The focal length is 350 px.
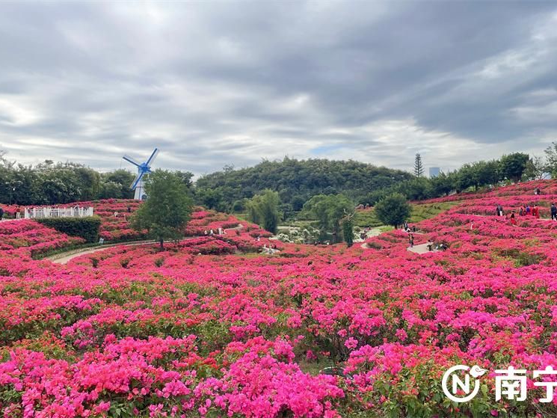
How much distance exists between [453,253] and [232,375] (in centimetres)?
1044

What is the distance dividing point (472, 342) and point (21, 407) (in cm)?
502

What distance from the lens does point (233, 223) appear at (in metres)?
34.8

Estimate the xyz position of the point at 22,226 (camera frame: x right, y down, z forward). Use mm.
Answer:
(-14842, 1005, 20485)

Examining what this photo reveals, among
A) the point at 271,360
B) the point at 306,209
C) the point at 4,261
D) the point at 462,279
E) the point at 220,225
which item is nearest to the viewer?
the point at 271,360

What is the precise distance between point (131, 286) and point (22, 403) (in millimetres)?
4227

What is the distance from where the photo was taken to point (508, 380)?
325 cm

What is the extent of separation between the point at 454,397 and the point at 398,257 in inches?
375

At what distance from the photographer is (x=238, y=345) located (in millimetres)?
4469

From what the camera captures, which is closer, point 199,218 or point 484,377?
point 484,377

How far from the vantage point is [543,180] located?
38974 millimetres

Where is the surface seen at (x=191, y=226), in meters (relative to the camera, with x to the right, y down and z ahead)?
(-7.63, 1.52, 30.68)

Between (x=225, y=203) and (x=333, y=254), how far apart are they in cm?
4395

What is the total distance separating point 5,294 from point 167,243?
56.4 feet

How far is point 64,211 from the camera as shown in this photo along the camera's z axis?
24533 mm

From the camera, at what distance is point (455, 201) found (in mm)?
43757

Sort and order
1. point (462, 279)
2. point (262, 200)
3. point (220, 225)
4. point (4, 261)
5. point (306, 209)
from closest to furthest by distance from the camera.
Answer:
1. point (462, 279)
2. point (4, 261)
3. point (220, 225)
4. point (262, 200)
5. point (306, 209)

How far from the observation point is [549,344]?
4.38 metres

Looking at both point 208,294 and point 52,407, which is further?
point 208,294

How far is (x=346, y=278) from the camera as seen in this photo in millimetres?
8060

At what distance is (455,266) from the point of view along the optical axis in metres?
9.02

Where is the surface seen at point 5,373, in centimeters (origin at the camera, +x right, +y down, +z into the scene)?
(-282, 170, 365)
